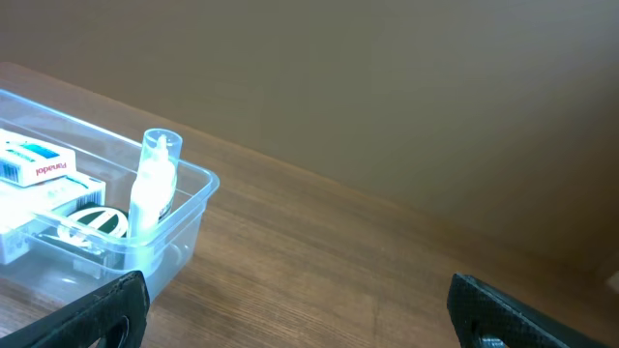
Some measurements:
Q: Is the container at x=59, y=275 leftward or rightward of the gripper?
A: Left.
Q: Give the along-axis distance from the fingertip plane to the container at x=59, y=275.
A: About 6 inches.
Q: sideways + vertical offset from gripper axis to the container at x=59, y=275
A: Left: 9 inches and down: 5 inches.
